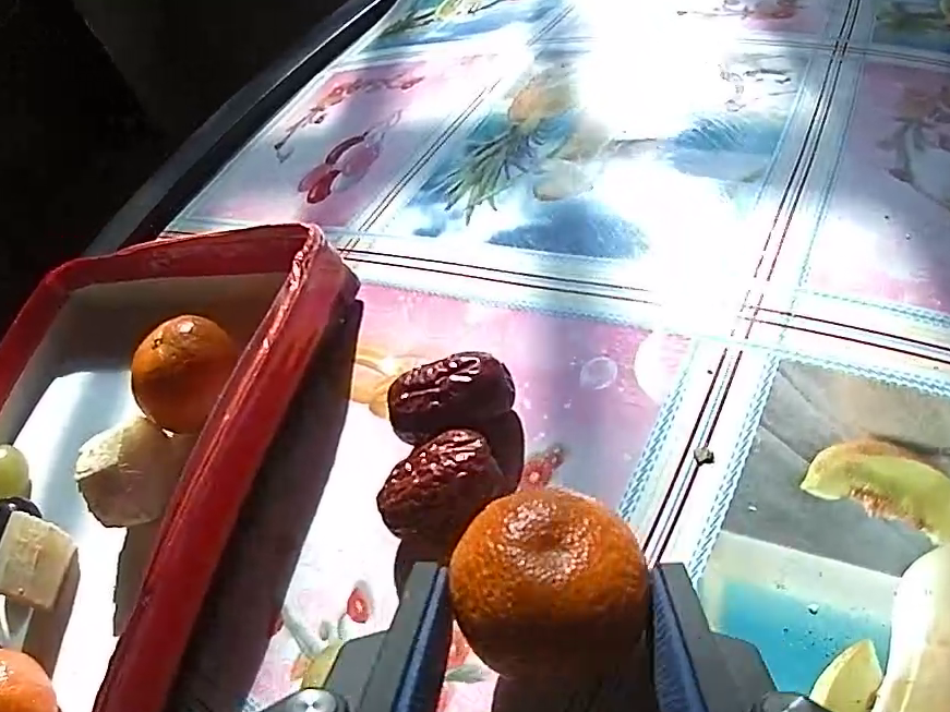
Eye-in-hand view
the orange near (x=549, y=575) - width: 1.4 in
